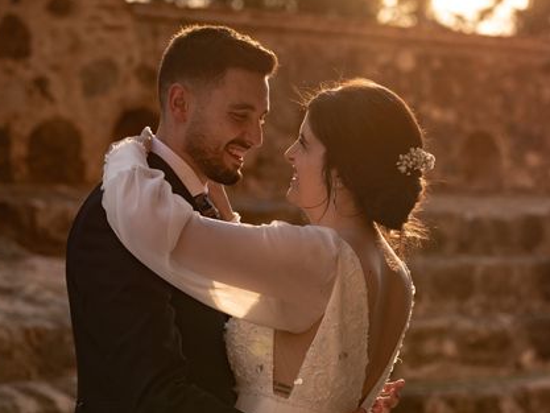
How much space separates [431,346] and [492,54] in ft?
17.7

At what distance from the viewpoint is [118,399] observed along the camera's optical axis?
2.77 metres

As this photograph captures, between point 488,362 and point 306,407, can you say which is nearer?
point 306,407

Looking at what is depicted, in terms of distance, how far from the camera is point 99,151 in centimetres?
1067

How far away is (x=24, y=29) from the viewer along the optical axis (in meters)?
10.4

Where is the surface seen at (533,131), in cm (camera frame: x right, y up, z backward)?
(265, 77, -1348)

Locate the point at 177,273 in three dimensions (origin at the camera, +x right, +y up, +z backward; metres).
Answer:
(-0.20, -0.14, -2.75)

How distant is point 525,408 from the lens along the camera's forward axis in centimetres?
809

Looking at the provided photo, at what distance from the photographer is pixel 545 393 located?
26.9 feet

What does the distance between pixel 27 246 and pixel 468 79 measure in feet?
18.8

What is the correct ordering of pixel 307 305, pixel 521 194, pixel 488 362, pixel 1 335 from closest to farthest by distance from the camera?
pixel 307 305 < pixel 1 335 < pixel 488 362 < pixel 521 194

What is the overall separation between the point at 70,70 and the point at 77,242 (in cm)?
788

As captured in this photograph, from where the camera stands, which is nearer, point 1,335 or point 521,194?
point 1,335

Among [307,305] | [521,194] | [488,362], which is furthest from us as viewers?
[521,194]

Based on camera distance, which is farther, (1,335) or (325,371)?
(1,335)

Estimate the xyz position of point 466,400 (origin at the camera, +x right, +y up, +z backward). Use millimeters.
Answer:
(1135, -1151, -7855)

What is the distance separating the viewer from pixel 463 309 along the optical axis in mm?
9145

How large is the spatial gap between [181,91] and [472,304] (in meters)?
6.35

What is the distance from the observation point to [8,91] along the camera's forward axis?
10.3 m

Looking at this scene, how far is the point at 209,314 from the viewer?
9.54ft

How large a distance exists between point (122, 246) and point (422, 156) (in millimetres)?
678

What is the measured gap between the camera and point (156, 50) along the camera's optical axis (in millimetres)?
10865

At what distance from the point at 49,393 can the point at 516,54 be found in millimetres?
7943
